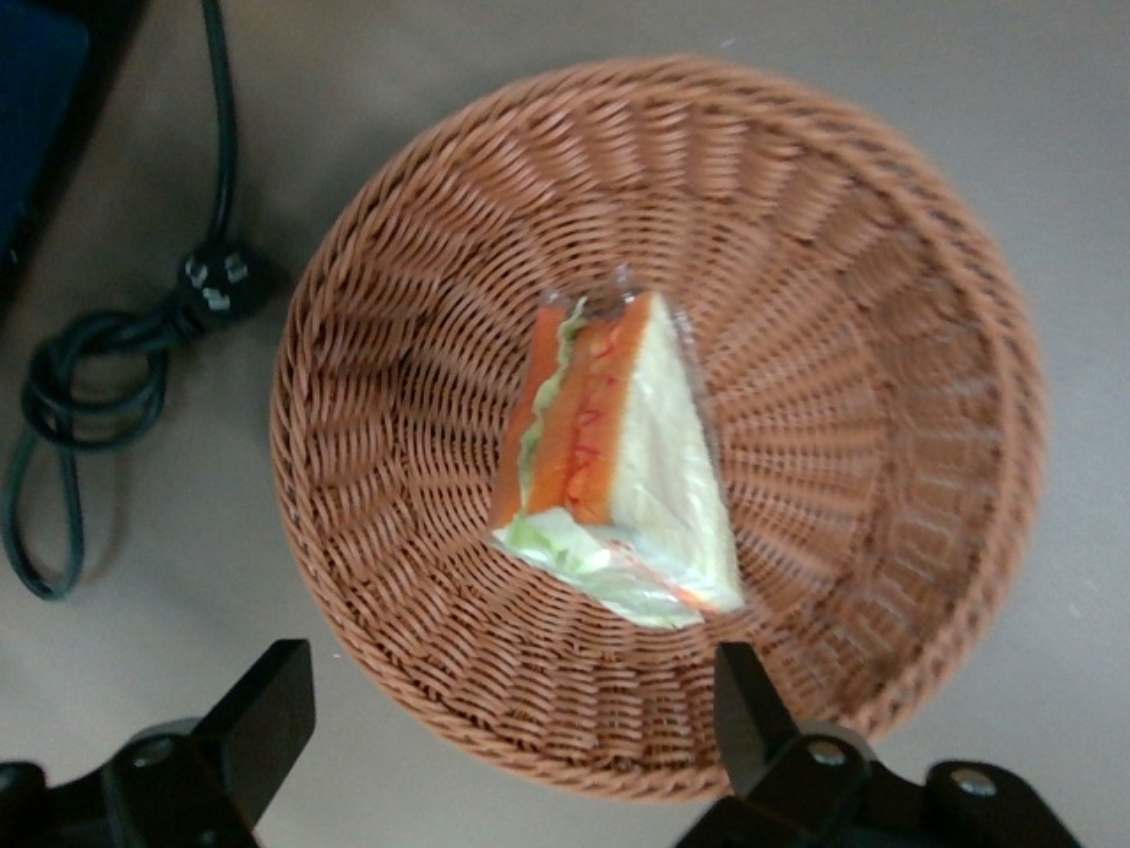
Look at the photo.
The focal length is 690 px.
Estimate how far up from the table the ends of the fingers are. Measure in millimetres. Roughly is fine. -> 163
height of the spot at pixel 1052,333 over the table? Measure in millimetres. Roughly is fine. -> 0
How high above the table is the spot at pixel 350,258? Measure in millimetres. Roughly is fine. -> 56
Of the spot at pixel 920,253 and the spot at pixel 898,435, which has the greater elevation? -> spot at pixel 920,253
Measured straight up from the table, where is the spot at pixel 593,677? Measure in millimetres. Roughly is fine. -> 20
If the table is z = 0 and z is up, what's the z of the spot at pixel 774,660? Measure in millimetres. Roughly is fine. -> 24
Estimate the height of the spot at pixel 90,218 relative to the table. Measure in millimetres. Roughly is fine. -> 0
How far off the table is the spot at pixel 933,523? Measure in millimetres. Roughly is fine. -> 35
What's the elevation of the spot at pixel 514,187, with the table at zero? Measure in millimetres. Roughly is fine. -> 28
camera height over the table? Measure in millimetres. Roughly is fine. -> 308
